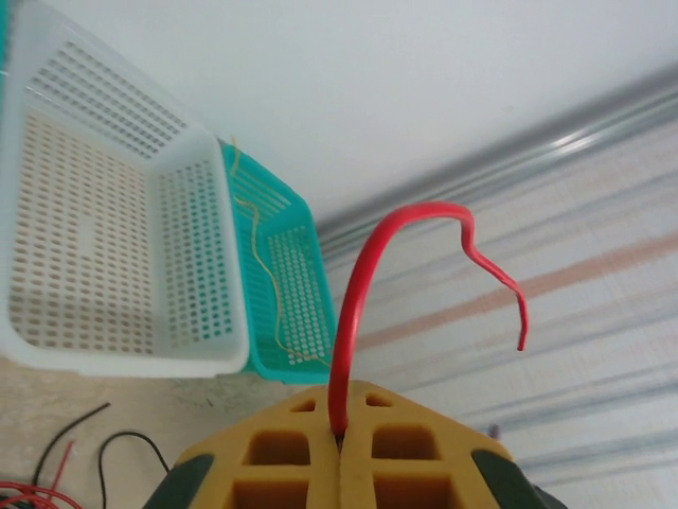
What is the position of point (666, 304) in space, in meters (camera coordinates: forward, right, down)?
(0.711, 0.578, 0.092)

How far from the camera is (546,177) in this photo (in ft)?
2.804

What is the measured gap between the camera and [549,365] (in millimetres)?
761

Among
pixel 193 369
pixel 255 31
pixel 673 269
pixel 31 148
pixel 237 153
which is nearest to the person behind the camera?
pixel 193 369

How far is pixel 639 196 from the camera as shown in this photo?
773mm

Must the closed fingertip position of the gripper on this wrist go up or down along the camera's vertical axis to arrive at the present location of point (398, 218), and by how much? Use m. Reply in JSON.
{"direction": "up", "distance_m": 0.040}

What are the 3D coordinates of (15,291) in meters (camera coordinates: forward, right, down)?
(0.363, -0.284, 0.035)

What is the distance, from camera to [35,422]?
0.346 meters

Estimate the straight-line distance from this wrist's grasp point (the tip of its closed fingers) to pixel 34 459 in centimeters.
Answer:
37.2

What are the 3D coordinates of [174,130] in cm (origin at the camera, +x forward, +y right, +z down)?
(55.6, -21.7, -16.3)

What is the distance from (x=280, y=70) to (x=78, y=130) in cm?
27.8

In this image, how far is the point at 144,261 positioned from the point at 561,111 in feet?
2.779

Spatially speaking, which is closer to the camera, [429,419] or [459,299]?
[429,419]

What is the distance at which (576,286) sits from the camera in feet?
2.550

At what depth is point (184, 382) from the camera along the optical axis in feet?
1.673

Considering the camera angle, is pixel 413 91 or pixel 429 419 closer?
pixel 429 419

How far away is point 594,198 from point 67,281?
884 millimetres

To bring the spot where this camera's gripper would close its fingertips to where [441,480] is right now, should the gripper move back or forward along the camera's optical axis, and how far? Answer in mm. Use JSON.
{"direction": "back", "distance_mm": 35}

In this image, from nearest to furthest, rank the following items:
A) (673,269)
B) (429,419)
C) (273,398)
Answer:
(429,419), (273,398), (673,269)

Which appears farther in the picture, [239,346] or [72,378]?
[239,346]

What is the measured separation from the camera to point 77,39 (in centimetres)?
41.9

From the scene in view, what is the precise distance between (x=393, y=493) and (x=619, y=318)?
84.6 centimetres

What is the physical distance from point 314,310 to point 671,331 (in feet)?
2.017

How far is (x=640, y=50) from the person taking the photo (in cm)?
74.4

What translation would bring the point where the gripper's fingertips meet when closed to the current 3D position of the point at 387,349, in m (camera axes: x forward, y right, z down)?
(0.806, 0.113, 0.178)

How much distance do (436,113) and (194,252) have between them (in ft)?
1.689

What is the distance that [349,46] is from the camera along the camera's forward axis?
0.589m
